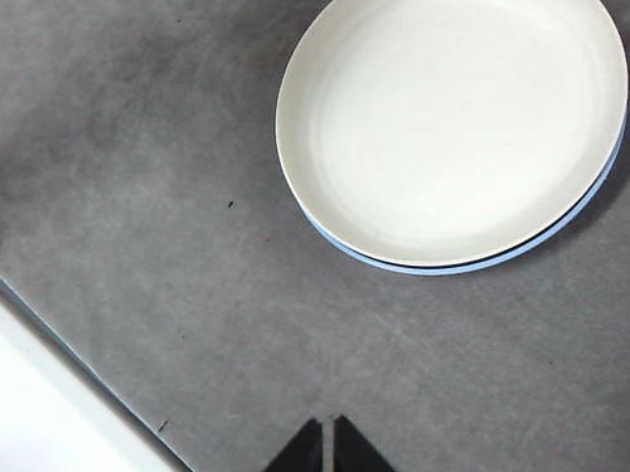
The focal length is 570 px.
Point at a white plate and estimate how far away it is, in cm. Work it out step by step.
Location: (454, 120)
Edge pixels: (276, 137), (621, 137)
Size in the image = 621 - 276 = 345 px
Physical size ≈ 19.7 cm
Distance from the camera = focal length · physical size / size in the image = 570 · 19.7 / 345 = 32.5 cm
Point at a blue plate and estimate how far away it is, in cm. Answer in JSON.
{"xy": [485, 263], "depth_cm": 31.0}
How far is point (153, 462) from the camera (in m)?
0.363
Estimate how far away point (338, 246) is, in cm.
34.5
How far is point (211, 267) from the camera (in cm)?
39.1
